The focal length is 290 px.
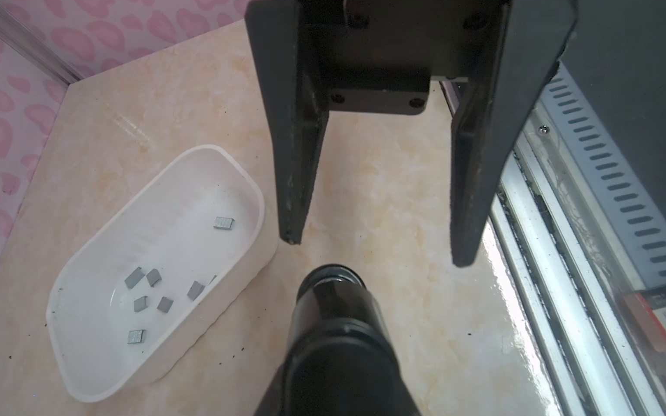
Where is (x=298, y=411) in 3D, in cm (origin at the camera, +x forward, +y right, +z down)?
(6.3, -0.8, 4.1)

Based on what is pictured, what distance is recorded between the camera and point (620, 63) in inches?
12.61

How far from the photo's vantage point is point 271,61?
10.2cm

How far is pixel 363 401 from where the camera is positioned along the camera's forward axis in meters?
0.06

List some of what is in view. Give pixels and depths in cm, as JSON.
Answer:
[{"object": "black stapler", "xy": [336, 359], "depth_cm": 6.2}, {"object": "staples", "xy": [164, 304], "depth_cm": 34.2}, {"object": "white tray", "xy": [164, 248], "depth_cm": 38.1}]

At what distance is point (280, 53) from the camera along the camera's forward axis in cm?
10.1

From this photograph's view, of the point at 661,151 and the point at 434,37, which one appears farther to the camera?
the point at 661,151

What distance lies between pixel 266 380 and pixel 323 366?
264 millimetres

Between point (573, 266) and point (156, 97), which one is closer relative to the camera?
point (573, 266)

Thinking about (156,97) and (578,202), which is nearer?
(578,202)

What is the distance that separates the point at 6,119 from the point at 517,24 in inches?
31.85

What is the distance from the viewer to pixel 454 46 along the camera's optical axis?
111 millimetres

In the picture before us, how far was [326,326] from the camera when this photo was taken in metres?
0.06

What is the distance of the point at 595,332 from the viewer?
0.775 ft

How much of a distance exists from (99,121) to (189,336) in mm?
473

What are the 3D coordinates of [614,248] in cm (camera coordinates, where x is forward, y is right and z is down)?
(25.3, 24.6, 3.3)

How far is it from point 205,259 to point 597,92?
18.81 inches

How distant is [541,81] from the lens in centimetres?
8.7
